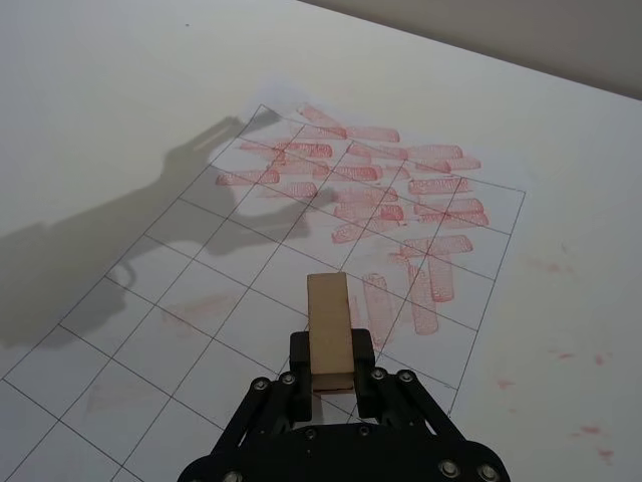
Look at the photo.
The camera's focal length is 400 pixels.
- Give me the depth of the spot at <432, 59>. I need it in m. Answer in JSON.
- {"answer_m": 0.331}
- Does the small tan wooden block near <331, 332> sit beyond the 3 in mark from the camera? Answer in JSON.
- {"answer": true}
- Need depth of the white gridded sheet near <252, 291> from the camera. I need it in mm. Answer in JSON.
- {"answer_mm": 222}
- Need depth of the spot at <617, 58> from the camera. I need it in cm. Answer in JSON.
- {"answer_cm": 28.9}
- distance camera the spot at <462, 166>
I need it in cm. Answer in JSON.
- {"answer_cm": 26.5}
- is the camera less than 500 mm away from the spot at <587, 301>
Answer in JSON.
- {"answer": true}
